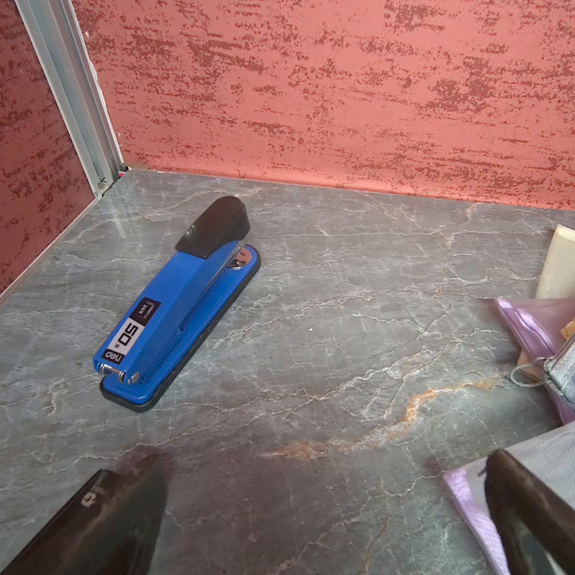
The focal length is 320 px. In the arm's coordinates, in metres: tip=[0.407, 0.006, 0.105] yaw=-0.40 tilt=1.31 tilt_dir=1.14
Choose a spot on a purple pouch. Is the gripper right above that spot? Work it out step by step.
Purple pouch: at (535, 318)
Spot straight below the gripper: (307, 549)
Offset right in the image: about 0.168 m
Offset up in the image: about 0.131 m
Image right, in the arm's axes = (cos(yaw), sin(yaw)) = (cos(-0.40), sin(-0.40)) = (0.921, -0.389)
Image up, in the arm's axes = (-sin(yaw), cos(yaw)) = (0.389, 0.921)
Move = offset right * image right + offset up * image up = 0.168 * (0.921, -0.389) + 0.131 * (0.389, 0.921) = (0.206, 0.055) m
New position = tip + move = (0.407, 0.006) + (0.206, 0.055) = (0.613, 0.061) m
Distance to move = sqrt(0.206^2 + 0.055^2) = 0.213 m
Lined up (within 0.02 m)? 0.213 >= 0.02, so no
